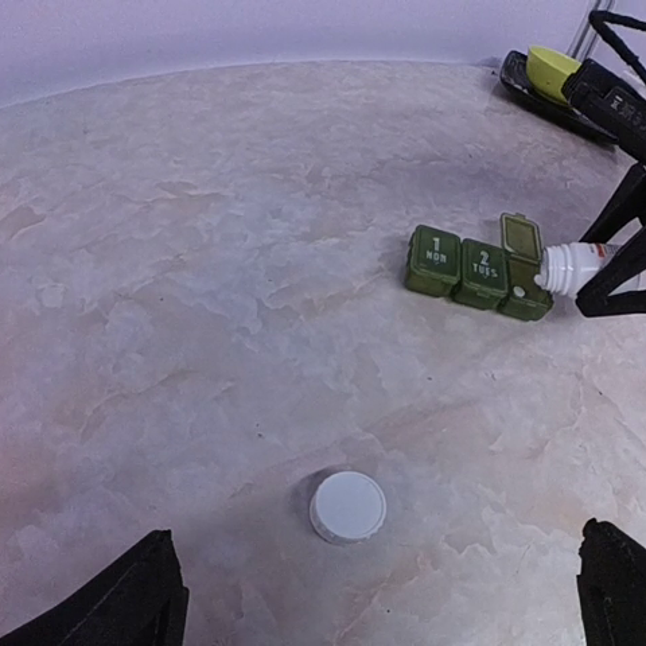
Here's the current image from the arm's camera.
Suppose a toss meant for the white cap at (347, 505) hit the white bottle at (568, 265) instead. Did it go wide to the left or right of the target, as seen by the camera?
right
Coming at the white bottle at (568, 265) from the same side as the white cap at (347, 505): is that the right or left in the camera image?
left
